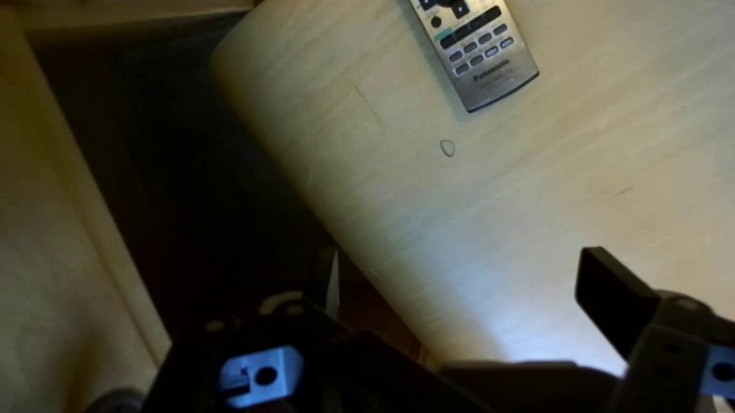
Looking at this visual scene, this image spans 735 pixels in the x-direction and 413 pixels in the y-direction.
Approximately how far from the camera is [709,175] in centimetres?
29.0

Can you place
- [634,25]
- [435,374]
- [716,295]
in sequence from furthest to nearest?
[716,295] > [634,25] > [435,374]

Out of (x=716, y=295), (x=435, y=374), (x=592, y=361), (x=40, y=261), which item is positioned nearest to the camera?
(x=435, y=374)

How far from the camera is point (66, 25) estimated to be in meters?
0.180

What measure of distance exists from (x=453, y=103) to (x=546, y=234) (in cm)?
12.2

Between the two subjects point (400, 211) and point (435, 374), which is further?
point (400, 211)

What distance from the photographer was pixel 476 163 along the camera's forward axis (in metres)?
0.325

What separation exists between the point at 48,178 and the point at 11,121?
0.022m

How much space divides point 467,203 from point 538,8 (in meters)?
0.140

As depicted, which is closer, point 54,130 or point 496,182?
point 54,130

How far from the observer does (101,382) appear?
16.7 centimetres

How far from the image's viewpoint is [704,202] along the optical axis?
298 mm

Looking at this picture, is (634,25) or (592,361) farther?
(592,361)

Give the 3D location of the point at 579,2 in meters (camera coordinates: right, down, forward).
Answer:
(0.127, -0.122, 0.267)

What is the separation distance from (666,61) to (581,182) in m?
0.089

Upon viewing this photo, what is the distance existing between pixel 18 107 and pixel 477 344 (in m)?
0.368

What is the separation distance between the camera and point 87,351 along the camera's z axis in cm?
16.4

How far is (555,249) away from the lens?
1.118 feet

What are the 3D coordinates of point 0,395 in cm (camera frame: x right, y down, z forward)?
(-10.7, 5.5, 13.4)

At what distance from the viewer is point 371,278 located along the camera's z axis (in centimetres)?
40.1

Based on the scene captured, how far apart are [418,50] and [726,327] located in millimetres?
241

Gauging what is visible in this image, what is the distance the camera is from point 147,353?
0.193m

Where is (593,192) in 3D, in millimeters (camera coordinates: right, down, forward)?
(159, -10, 313)
